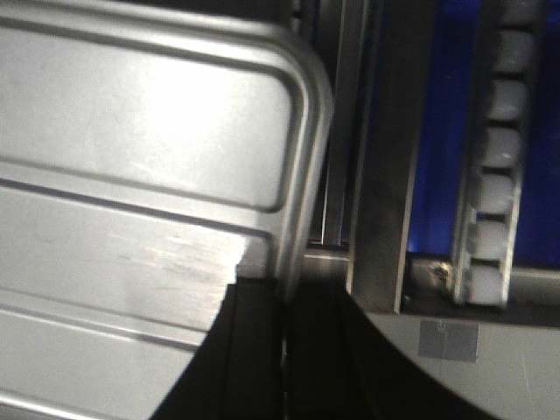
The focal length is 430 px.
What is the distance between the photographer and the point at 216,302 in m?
0.125

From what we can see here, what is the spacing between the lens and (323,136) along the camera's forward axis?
11.1 cm

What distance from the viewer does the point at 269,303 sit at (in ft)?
0.330

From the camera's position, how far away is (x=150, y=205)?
12.1cm

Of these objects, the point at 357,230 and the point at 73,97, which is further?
the point at 357,230

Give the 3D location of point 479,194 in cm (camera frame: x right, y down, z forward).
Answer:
(14.2, 0.0, 30.8)

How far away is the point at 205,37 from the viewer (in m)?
0.107

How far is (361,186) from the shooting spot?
0.289m

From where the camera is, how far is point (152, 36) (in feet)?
0.357

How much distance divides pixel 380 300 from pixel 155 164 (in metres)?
0.212

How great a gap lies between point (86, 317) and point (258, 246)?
0.195ft

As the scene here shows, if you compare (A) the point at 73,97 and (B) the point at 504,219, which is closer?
(A) the point at 73,97

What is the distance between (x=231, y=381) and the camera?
74 millimetres

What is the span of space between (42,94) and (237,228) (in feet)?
0.209

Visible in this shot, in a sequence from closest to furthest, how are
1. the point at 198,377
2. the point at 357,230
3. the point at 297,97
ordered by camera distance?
the point at 198,377 → the point at 297,97 → the point at 357,230

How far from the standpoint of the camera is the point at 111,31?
4.30 inches

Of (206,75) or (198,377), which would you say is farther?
(206,75)

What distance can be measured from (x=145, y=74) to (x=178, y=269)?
0.054 metres

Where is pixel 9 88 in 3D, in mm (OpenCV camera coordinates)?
(-73, -29, 117)

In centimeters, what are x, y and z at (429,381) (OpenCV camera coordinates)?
(2.4, 3.0, 7.0)

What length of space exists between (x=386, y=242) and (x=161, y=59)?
0.705 feet

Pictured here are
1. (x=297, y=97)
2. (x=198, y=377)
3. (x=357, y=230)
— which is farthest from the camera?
(x=357, y=230)

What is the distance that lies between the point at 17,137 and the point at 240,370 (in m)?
0.092
